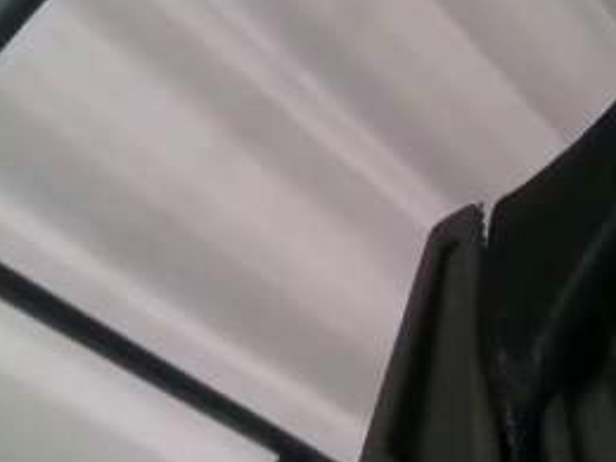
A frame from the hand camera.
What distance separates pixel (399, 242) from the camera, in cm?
~140.2 centimeters
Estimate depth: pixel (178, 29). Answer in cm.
~115.9 centimeters
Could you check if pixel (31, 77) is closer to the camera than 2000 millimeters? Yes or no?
yes
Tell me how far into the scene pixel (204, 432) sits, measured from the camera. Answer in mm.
~1412 millimeters
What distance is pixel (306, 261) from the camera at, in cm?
~136.7 centimeters
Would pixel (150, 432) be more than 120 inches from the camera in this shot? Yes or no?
no
